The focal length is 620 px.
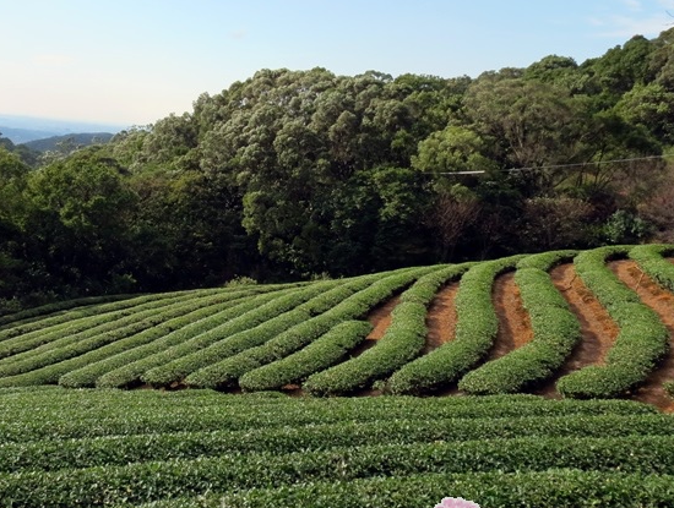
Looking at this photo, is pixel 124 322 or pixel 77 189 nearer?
pixel 124 322

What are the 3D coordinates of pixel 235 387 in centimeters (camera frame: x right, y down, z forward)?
(-215, 277, 1291)

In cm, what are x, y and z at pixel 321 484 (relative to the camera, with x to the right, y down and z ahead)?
(-17, 207, 577)

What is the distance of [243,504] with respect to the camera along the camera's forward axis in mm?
5172

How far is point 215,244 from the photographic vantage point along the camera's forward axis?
33.1 m

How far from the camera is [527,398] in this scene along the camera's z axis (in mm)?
10515

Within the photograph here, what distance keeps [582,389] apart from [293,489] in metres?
6.96

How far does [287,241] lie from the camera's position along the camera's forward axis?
32.0 metres

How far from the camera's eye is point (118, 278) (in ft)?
97.6

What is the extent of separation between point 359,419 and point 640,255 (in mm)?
16593

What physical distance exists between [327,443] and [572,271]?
15719 mm

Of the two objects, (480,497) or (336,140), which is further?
(336,140)

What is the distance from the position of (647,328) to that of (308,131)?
21.0 metres

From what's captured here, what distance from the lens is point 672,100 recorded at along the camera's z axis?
3374cm

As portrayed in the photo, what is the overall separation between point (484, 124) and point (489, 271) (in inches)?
514

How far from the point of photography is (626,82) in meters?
39.1

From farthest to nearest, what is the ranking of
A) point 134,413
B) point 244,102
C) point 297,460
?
point 244,102 → point 134,413 → point 297,460

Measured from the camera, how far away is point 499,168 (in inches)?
1227

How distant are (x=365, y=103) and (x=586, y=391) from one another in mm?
24087

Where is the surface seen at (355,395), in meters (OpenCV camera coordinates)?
(0.29, 2.63, 11.92)

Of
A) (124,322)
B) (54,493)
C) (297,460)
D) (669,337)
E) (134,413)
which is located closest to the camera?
(54,493)

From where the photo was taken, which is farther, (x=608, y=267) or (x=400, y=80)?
(x=400, y=80)

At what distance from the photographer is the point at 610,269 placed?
21.0 m
